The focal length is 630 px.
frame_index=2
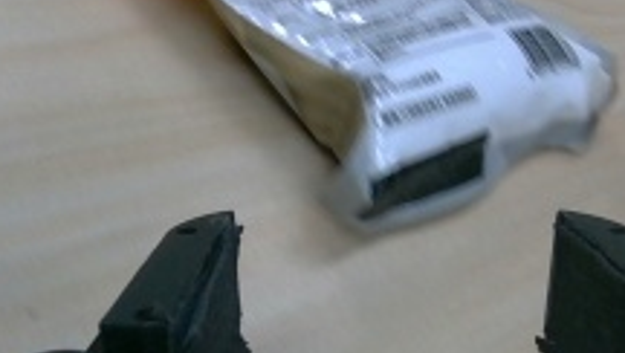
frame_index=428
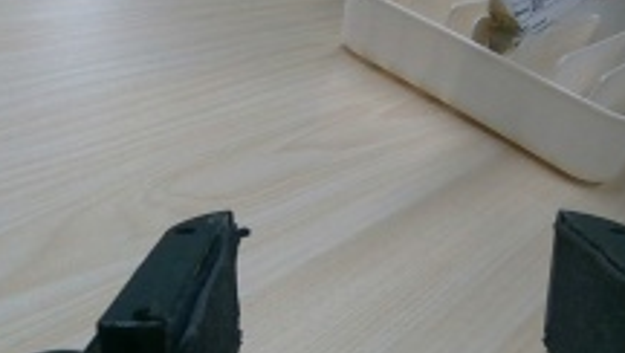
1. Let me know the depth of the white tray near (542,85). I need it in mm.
About 355 millimetres
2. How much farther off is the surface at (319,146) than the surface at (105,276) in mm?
About 109 millimetres
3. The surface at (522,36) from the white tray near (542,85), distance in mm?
About 39 millimetres
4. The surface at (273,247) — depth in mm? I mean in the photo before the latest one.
About 156 millimetres
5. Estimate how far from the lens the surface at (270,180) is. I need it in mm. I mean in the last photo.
About 312 millimetres
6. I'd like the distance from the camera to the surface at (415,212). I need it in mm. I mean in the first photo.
About 171 millimetres
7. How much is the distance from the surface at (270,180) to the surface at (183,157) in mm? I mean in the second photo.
About 44 millimetres
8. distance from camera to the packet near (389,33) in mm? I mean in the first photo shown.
About 182 millimetres
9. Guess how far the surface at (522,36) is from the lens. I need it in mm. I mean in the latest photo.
About 376 millimetres
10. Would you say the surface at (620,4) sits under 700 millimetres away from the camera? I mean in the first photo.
Yes
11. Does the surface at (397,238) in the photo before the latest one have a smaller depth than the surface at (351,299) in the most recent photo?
Yes
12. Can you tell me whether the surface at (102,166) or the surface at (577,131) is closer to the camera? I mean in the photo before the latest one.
The surface at (102,166)
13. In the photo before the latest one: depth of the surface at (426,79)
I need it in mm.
About 173 millimetres
